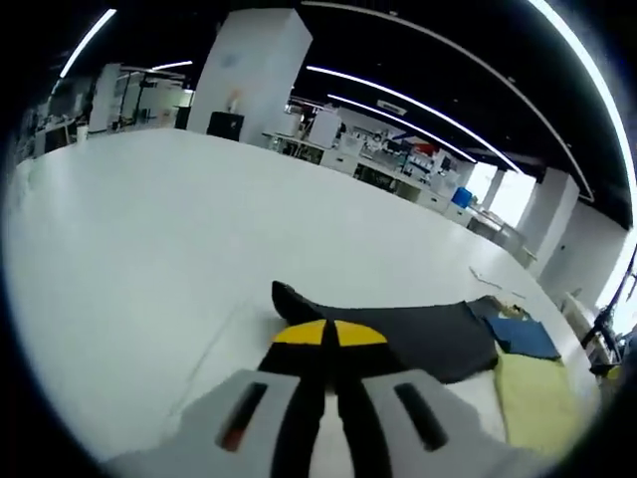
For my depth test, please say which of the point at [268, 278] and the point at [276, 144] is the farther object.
Probably the point at [276, 144].
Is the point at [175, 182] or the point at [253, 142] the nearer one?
Looks like the point at [175, 182].
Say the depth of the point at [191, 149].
About 2.1ft from the camera.
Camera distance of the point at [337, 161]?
Looks like 7.2ft.
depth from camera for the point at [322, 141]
It's roughly 7.1ft from the lens.
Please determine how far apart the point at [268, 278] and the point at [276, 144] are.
Somewhere around 8.5ft.
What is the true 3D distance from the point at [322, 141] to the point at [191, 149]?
Roughly 5.7ft in a straight line.
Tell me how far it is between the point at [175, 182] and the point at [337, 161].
Best guess: 6.6ft.
